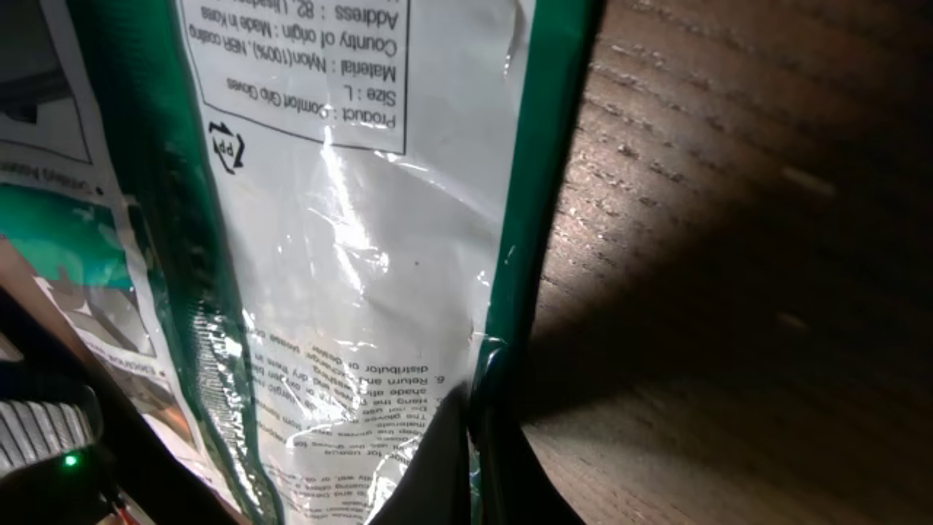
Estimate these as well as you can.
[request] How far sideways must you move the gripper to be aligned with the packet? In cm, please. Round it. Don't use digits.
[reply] left by three centimetres
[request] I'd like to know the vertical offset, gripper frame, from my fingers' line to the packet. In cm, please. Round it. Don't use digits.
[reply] up by five centimetres
